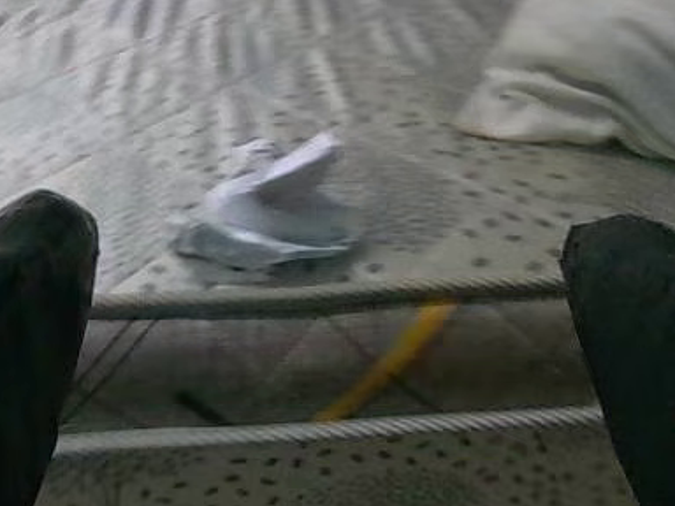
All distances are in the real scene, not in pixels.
**Question:** Please determine how far apart pixel (51, 104) and pixel (336, 283) are.
**Answer:** about 0.255m

**Question:** What is the depth value of pixel (331, 317)?
**Answer:** about 0.351m

**Question:** Pixel (354, 90) vs pixel (9, 236): how much deeper into the scene is the first?
**Answer:** about 0.429m

**Question:** Distance from camera to pixel (336, 283): does it exceed 0.8m?
**Answer:** no

**Question:** Depth estimate for pixel (598, 266), please.
**Answer:** about 0.097m

